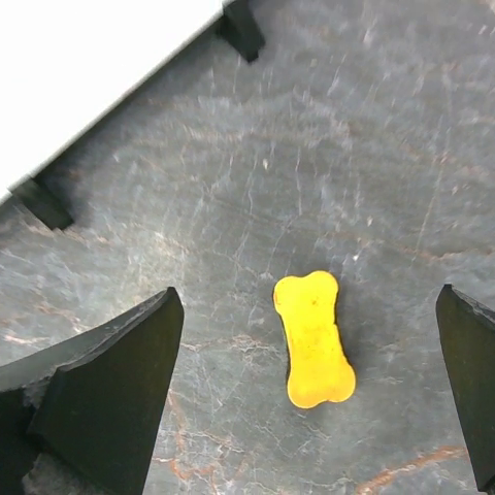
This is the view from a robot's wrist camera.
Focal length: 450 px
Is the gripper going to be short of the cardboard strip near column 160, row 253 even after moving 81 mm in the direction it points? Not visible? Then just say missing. missing
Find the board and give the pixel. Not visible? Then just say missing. column 2, row 83
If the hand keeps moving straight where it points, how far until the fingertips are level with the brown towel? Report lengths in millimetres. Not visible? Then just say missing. missing
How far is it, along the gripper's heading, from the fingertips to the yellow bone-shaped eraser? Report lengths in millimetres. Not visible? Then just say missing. 34 mm
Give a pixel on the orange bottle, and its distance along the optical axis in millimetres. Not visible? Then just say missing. missing
